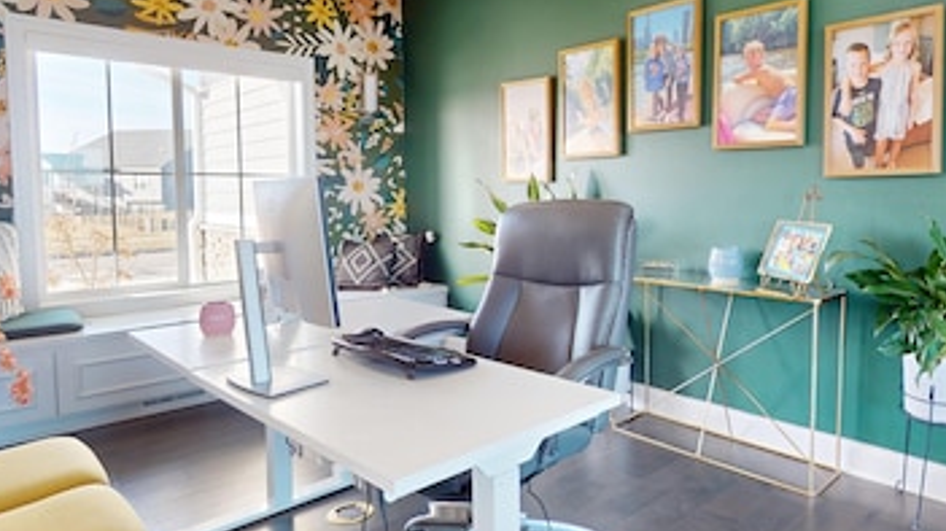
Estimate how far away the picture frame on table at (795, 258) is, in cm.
252.3
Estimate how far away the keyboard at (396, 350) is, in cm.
171.1
